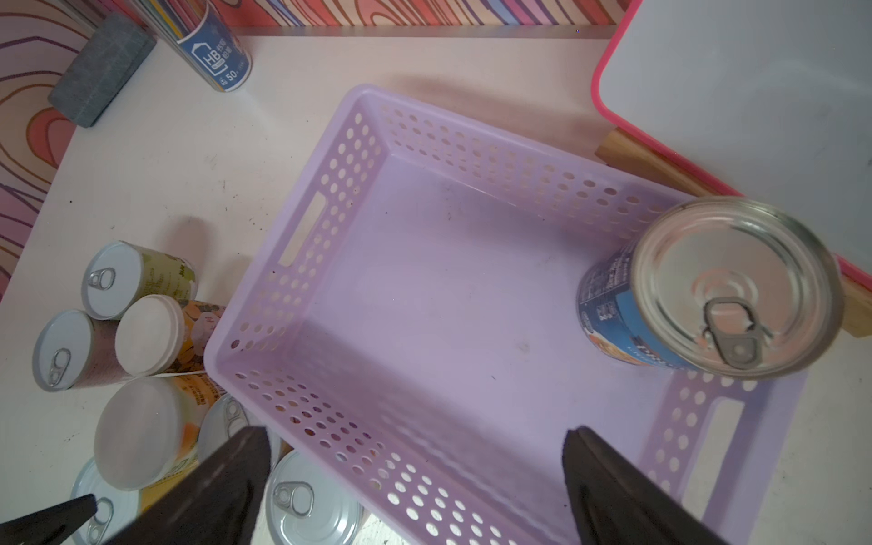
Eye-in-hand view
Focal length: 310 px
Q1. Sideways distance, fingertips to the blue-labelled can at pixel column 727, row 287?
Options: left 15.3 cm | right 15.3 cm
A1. right 15.3 cm

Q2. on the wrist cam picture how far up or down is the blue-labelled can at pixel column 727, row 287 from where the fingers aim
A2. Up 1.3 cm

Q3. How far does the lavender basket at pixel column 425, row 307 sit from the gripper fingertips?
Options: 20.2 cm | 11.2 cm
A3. 20.2 cm

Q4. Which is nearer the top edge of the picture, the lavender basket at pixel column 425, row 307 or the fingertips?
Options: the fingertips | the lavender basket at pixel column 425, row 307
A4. the lavender basket at pixel column 425, row 307

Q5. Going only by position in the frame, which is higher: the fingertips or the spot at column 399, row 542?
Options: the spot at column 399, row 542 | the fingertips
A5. the fingertips

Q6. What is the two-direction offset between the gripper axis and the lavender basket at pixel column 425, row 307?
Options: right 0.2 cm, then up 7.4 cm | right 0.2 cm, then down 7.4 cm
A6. right 0.2 cm, then down 7.4 cm

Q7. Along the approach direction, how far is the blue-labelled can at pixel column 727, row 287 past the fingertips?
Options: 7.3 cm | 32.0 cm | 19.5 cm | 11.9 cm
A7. 7.3 cm

